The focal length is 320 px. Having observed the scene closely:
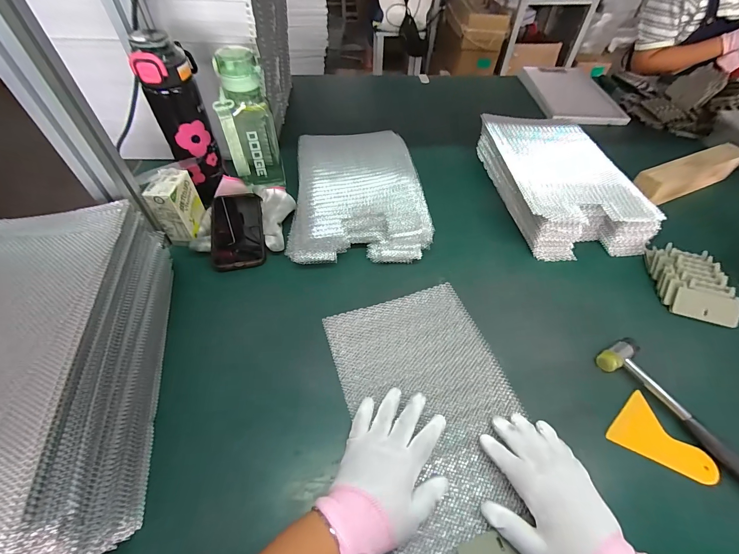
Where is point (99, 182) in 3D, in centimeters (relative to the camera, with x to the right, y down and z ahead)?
(-34.7, -12.2, 41.8)

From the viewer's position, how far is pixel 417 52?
213.6cm

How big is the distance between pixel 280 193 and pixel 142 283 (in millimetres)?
258

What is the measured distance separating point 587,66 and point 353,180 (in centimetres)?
252.4

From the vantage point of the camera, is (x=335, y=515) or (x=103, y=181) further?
(x=103, y=181)

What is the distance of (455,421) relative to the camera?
0.389 metres

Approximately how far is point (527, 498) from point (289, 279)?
38.8 centimetres

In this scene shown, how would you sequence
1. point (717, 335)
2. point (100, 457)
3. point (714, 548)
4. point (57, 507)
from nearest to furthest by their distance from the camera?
point (57, 507)
point (100, 457)
point (714, 548)
point (717, 335)

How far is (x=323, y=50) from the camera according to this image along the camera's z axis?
2117mm

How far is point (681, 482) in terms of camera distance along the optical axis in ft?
1.165

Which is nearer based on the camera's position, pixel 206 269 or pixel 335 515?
pixel 335 515

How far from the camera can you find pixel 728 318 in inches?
18.59

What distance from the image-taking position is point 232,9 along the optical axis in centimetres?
50.7

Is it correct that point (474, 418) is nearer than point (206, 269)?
Yes

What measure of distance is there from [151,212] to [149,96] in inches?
6.68

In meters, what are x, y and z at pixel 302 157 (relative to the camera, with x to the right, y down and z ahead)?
(-0.125, -0.224, 0.608)

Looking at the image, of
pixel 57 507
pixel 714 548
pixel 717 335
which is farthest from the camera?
pixel 717 335

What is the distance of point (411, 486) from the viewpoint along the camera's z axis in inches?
12.24

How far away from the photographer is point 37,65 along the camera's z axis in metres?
0.321

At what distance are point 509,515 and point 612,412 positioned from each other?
196 mm

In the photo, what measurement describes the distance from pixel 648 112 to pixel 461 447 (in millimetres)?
995

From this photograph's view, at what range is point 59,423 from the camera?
0.848 ft

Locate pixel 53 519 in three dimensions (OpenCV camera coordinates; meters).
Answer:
(-0.232, 0.179, 0.239)
